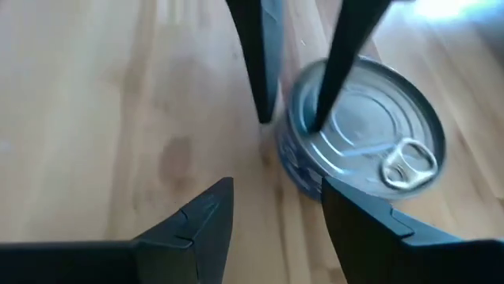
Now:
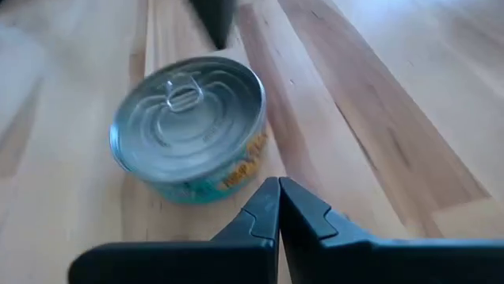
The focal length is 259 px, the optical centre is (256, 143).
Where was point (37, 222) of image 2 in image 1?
[19, 84]
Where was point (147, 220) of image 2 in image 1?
[150, 115]
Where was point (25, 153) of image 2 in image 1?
[1, 7]
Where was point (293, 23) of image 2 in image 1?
out of view
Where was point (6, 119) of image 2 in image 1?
out of view
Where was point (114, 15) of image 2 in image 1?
out of view
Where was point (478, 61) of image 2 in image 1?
[442, 79]
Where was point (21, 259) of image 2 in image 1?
out of view
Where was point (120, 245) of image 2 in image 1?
on the gripper
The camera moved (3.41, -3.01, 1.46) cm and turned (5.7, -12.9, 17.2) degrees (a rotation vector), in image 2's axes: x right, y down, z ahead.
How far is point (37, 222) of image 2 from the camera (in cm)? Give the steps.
Match in image 1: (19, 84)
Lens distortion: small
With the camera's turn undone = (19, 84) rotated by (-5.7, 12.9, -17.2) degrees = (107, 170)
Shift in x = 107 - 37 = 70 px
Pixels from centre = 107 - 256 = -149 px
Depth = (focal length * move right - pixels from centre * move ahead) / shift = (259 * 3.41 - (-149) * 1.46) / 70 = (883.19 - (-217.54)) / 70 = 1100.73 / 70 = 15.7 cm
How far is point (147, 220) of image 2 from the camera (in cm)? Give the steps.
Match in image 1: (150, 115)
Lens distortion: small
With the camera's turn undone = (150, 115) rotated by (-5.7, 12.9, -17.2) degrees = (213, 164)
Shift in x = 213 - 147 = 66 px
Pixels from centre = 213 - 256 = -43 px
Depth = (focal length * move right - pixels from centre * move ahead) / shift = (259 * 3.41 - (-43) * 1.46) / 66 = (883.19 - (-62.78)) / 66 = 945.97 / 66 = 14.3 cm
